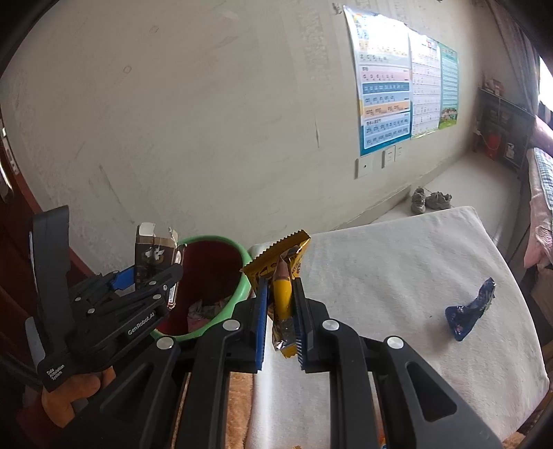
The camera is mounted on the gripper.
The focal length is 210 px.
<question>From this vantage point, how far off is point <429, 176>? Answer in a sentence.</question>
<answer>Along the camera's viewing axis, point <429, 176> is 1.113 meters out.</answer>
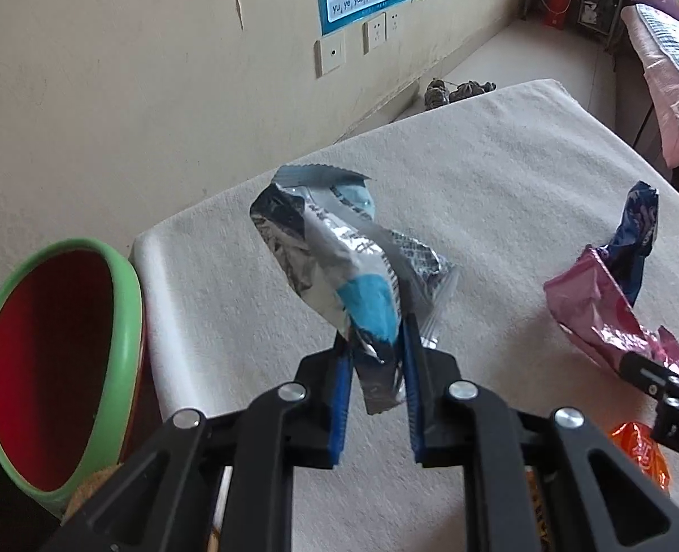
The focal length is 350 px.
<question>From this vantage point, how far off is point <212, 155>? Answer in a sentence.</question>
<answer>Along the camera's viewing axis, point <212, 155> is 0.566 meters out.</answer>
